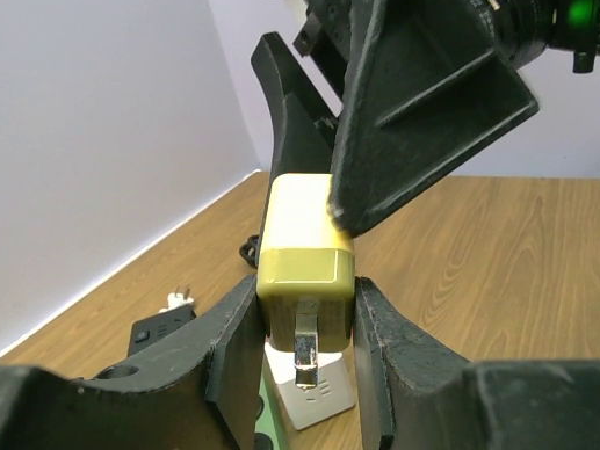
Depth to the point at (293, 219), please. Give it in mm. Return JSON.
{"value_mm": 132}
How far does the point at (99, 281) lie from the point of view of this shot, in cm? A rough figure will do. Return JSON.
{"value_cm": 74}
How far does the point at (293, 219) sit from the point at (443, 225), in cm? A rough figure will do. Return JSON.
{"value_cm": 54}
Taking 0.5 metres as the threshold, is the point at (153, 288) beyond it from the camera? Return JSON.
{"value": true}
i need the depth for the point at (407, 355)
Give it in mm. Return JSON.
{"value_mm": 79}
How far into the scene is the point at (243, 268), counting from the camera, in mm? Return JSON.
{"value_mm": 661}
